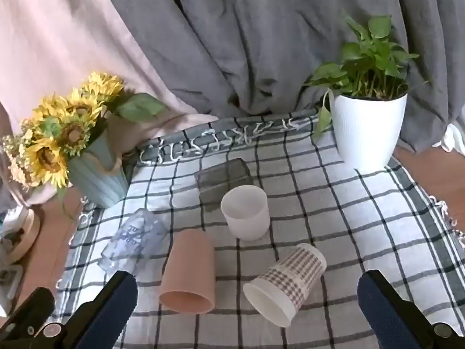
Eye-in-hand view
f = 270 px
From the camera's view, which side of the pink cup seen at <188, 288> faces away from the checked paper cup seen at <278, 292>, right or left, so a sideways reach there won't hit the checked paper cup seen at <278, 292>?
A. left
B. right
Answer: A
To put the sunflower pot seen at <97, 173> dead centre, is aiming the camera a bit more to the left the correct fix?
A. yes
B. no
Answer: A
